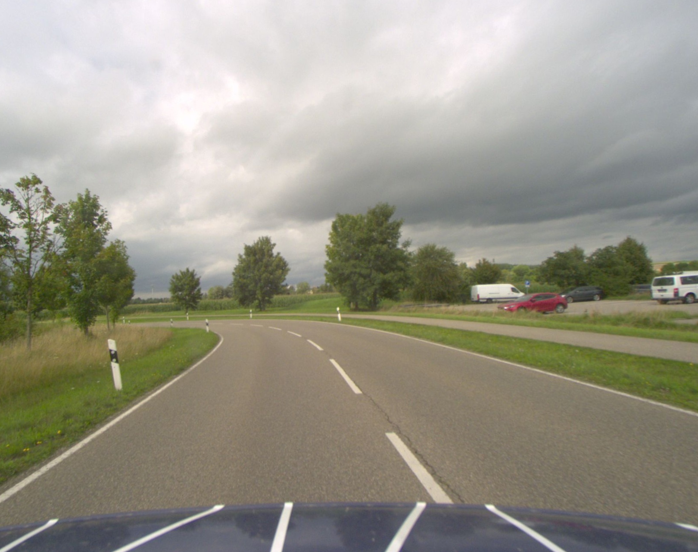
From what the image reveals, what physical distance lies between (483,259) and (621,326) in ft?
150

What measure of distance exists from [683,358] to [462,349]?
4870 millimetres

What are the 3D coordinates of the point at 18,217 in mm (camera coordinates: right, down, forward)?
(-11464, -2079, 12175)

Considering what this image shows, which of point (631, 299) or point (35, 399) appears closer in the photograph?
point (35, 399)

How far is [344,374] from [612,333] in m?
11.3

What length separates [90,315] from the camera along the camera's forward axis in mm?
17767

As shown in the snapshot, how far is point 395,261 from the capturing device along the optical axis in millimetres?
40919

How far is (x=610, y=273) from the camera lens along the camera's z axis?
4338 centimetres

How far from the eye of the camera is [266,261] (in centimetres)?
5477

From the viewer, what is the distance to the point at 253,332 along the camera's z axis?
78.0 feet

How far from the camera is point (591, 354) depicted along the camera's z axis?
11722 millimetres

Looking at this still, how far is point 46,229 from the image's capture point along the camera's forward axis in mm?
12628

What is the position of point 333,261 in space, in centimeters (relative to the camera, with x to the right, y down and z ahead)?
(-194, -147, 4176)

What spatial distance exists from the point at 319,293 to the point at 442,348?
6413 centimetres

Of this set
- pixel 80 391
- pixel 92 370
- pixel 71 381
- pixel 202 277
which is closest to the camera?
pixel 80 391

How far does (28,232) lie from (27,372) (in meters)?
6.55

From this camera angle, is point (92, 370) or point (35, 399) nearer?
point (35, 399)

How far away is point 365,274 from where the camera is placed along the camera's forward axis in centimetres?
3895

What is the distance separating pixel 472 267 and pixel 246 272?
34.4 meters

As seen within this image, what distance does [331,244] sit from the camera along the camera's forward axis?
44.5 metres

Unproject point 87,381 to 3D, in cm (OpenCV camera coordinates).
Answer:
(-693, 275, 928)

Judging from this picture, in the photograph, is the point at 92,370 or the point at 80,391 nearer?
the point at 80,391

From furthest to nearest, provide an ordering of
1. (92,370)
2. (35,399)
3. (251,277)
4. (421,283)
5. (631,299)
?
1. (251,277)
2. (421,283)
3. (631,299)
4. (92,370)
5. (35,399)
